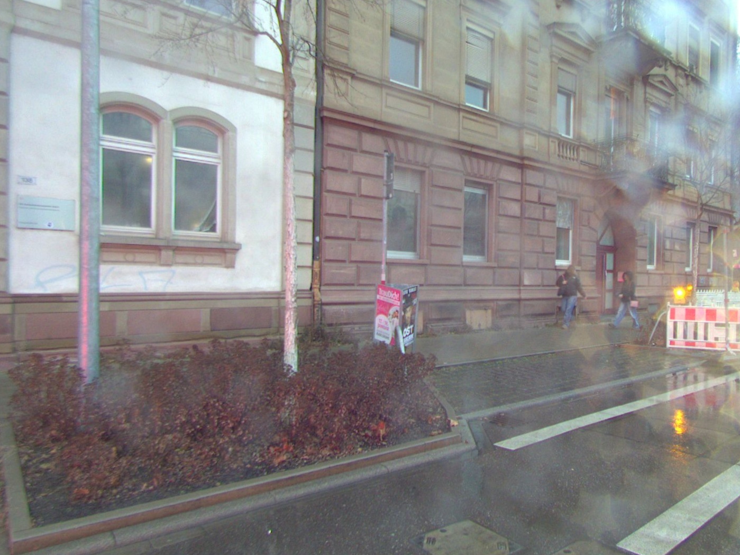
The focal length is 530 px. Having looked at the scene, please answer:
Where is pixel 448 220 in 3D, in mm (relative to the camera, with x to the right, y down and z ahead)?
(1816, -1267, 12024)

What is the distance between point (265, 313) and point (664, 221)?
15.4 metres

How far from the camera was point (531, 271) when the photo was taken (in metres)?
13.7

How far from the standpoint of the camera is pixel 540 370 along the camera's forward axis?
840cm

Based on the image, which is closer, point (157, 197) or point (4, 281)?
point (4, 281)

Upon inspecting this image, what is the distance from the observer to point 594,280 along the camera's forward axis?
50.7ft

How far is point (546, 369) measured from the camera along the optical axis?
8.48 metres

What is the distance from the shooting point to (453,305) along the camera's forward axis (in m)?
12.1

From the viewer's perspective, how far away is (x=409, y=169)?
1163 centimetres

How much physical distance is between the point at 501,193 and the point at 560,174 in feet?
8.16

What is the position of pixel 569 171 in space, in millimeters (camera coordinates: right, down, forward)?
(5697, -2916, 14536)

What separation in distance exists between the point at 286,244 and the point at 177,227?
1849 millimetres

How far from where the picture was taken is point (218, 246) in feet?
29.9

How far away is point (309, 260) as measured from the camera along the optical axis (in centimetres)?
1002

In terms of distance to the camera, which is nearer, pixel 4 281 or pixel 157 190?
pixel 4 281

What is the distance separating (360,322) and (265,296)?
79.3 inches

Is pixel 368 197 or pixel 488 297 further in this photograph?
pixel 488 297

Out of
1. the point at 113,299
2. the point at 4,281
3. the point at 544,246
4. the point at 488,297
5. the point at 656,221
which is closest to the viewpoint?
the point at 4,281

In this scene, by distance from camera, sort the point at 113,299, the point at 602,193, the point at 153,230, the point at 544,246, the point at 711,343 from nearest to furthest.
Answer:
1. the point at 113,299
2. the point at 153,230
3. the point at 711,343
4. the point at 544,246
5. the point at 602,193

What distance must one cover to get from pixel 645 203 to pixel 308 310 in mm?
13073

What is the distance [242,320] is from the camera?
9384 mm

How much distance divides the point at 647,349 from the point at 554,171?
5515 millimetres

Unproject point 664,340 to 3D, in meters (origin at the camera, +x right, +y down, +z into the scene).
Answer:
(6.65, 1.38, 11.33)
